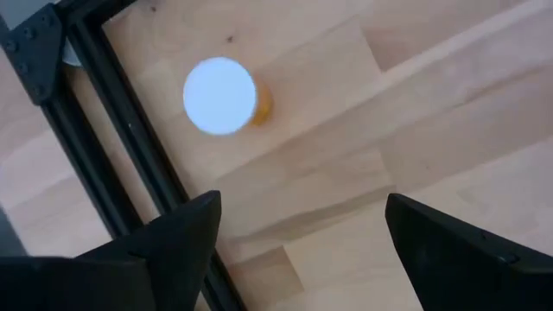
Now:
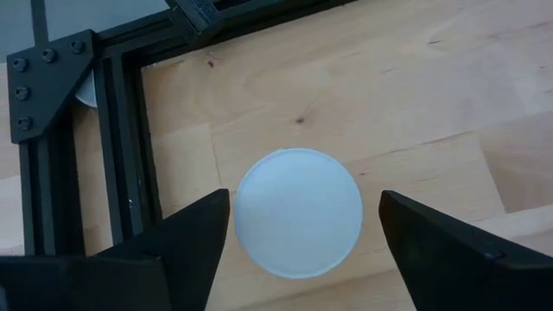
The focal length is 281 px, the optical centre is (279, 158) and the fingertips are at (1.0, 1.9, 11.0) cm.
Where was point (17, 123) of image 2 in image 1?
[33, 91]
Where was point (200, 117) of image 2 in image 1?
[157, 54]
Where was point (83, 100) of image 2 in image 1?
[69, 62]
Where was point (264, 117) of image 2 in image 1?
[204, 42]
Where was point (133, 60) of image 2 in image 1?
[92, 21]
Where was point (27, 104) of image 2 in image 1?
[31, 75]
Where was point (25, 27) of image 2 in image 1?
out of view
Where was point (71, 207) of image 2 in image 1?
[93, 142]
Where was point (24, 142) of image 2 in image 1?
[43, 104]
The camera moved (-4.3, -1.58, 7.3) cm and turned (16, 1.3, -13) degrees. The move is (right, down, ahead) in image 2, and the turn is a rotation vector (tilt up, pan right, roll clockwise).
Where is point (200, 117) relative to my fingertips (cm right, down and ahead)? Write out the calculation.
Match in image 1: (157, 54)
Lens distortion: small
Corrected for the turn = (157, 54) rotated by (-16, -1.3, 13) degrees = (175, 112)
Parallax in x = 175 - 200 = -25 px
Pixels from centre = 175 - 279 = -104 px
Depth = (focal length · move right - pixels from centre · move ahead) / parallax = (281 · (-4.3) - (-104) · 7.3) / (-25) = (-1208.3 - (-759.2)) / (-25) = -449.1 / (-25) = 18.0 cm
Right of the camera = (x - centre x) · depth / focal length = (200 - 279) · 18.0 / 281 = -5.1 cm
Down from the camera = (y - centre y) · depth / focal length = (117 - 158) · 18.0 / 281 = -2.6 cm
From the fingertips = (right, down, depth) - fingertips = (-5.1, -2.6, 18.0) - (1.0, 1.9, 11.0) = (-6.1, -4.5, 7.0) cm
Would closing now pinch that exact spot? no
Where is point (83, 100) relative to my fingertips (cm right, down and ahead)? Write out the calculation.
Match in image 1: (69, 62)
Lens distortion: small
Corrected for the turn = (69, 62) rotated by (-16, -1.3, 13) degrees = (92, 101)
Parallax in x = 92 - 83 = 9 px, too small to triangulate
Depth ≈ 17.5 cm
Right of the camera ≈ -12.4 cm
Down from the camera ≈ -3.7 cm
From the fingertips = (right, down, depth) - fingertips = (-12.4, -3.7, 17.5) - (1.0, 1.9, 11.0) = (-13.4, -5.6, 6.5) cm
Would closing now pinch that exact spot? no
